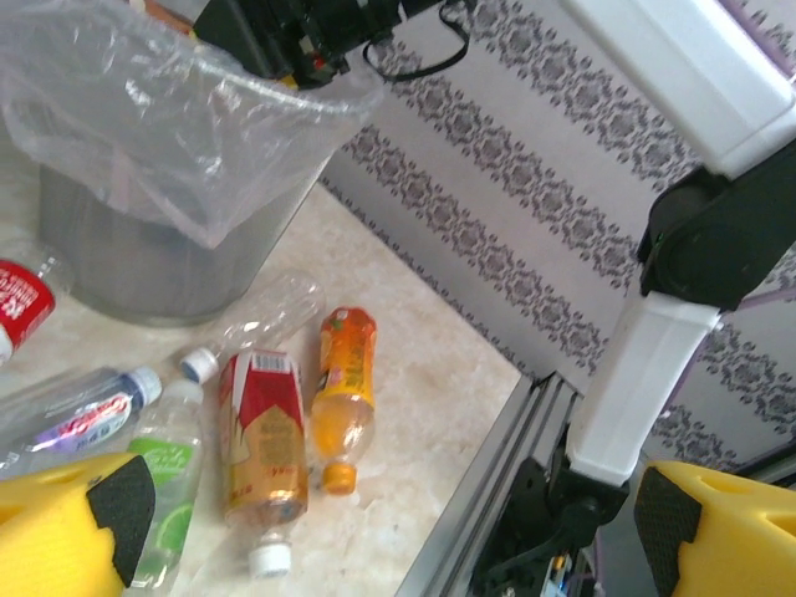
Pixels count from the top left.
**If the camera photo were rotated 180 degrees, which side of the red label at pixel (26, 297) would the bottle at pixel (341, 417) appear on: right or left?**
left

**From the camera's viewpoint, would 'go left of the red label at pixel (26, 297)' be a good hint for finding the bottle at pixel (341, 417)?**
no

